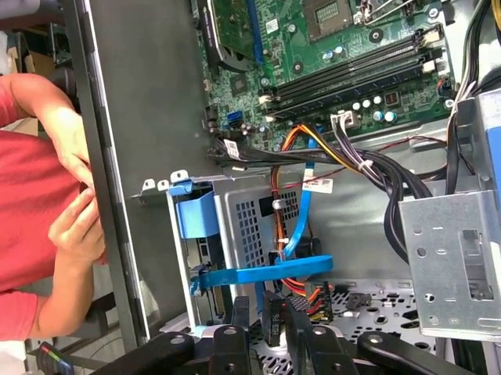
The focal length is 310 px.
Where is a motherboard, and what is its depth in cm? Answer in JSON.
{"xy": [286, 62], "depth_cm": 31.6}
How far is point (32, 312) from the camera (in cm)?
64.0
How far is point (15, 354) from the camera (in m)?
1.843
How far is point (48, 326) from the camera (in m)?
0.645
